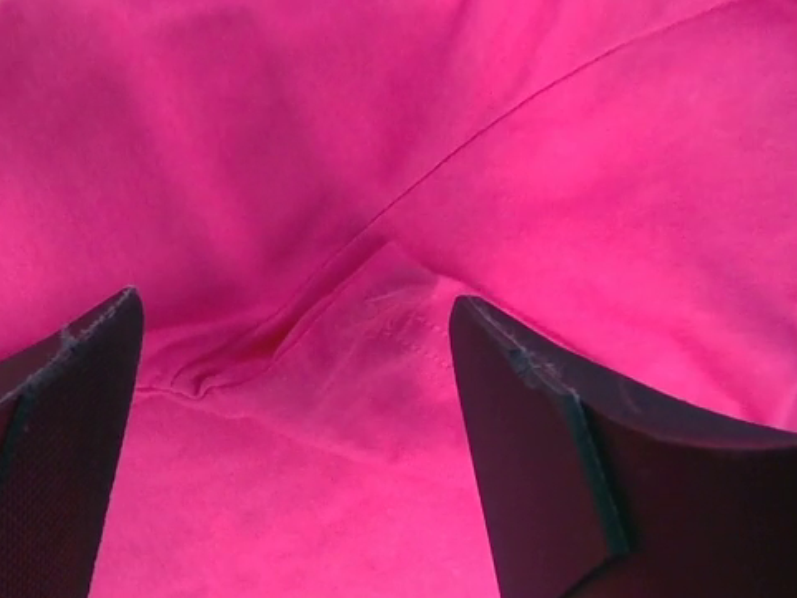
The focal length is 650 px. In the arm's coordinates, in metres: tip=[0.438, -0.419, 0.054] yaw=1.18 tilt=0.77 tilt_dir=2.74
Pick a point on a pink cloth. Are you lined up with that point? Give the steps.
Pink cloth: at (393, 68)
Where the gripper would land if lowered straight down: (301, 280)
Gap right in the image ~ 0.024 m
Gap up in the image ~ 0.057 m
Image right, in the arm's axes = (cos(yaw), sin(yaw)) = (cos(1.18), sin(1.18)) = (0.381, 0.925)
Image up, in the arm's axes = (-sin(yaw), cos(yaw)) = (-0.925, 0.381)
Move = gap right * image right + gap up * image up = 0.024 * (0.381, 0.925) + 0.057 * (-0.925, 0.381) = (-0.044, 0.044) m
New position = tip + move = (0.438, -0.419) + (-0.044, 0.044) = (0.394, -0.375) m
Length of the move = sqrt((-0.044)**2 + 0.044**2) = 0.062 m
Lined up (within 0.02 m)? 0.062 >= 0.02, so no
